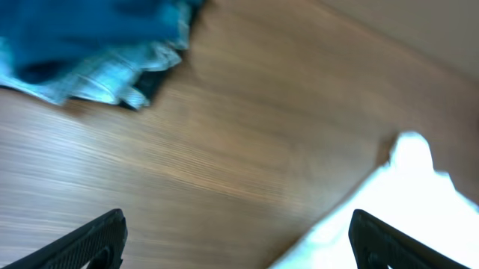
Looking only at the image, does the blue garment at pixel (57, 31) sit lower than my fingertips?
No.
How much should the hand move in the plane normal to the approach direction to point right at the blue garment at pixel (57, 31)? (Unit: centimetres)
Left 16.3 centimetres / up 6.1 centimetres.
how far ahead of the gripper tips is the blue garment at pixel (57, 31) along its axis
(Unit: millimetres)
163 millimetres.
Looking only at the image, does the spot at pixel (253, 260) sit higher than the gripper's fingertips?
No.
